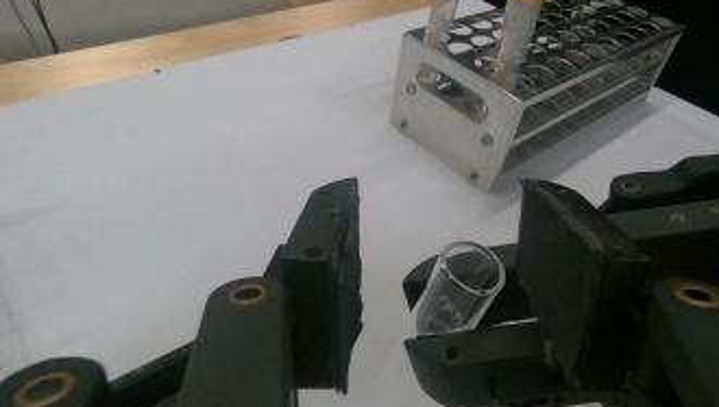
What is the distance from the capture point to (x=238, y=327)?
67 millimetres

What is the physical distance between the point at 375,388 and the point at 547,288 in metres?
0.145

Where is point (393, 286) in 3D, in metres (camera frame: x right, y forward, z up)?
(0.019, 0.254, -0.045)

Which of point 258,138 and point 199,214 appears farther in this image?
point 258,138

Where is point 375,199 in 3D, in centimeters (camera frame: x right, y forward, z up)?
(1.1, 30.5, 0.3)

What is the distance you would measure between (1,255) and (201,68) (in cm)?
21.0

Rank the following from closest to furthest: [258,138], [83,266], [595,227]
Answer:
[595,227] < [83,266] < [258,138]

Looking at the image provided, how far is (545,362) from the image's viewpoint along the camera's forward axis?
0.101m

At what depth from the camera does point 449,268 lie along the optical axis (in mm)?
120

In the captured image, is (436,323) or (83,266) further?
(83,266)

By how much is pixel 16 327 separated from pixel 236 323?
8.19 inches

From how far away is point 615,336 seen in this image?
7.2 centimetres

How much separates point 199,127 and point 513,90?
0.214 meters

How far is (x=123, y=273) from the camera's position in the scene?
24.8cm

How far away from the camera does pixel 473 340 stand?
10.7 cm

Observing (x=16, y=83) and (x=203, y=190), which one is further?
(x=16, y=83)

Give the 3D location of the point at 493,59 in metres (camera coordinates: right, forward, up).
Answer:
(0.087, 0.303, 0.094)

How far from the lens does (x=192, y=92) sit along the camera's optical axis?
372 millimetres

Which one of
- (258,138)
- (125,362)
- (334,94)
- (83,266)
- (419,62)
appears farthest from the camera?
(334,94)

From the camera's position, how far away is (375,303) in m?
0.246

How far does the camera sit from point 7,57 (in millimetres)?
1401

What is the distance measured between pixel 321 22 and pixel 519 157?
31.8cm

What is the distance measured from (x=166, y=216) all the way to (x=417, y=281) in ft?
0.622
